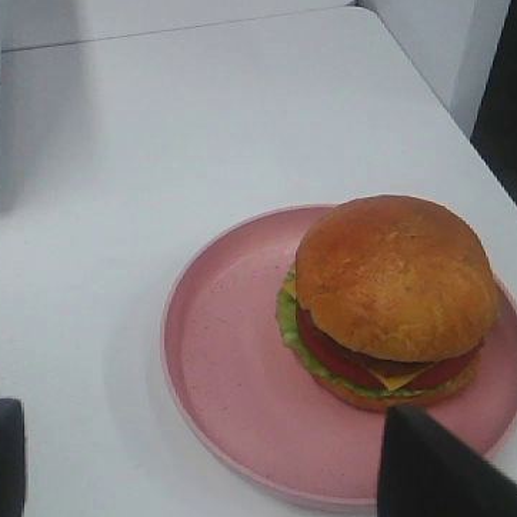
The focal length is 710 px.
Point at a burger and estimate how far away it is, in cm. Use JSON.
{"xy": [389, 293], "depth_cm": 34.3}
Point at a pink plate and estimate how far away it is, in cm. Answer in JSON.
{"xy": [253, 406], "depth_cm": 40.0}
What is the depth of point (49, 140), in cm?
58.2
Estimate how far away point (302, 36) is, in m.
0.669
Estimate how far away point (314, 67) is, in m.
0.634
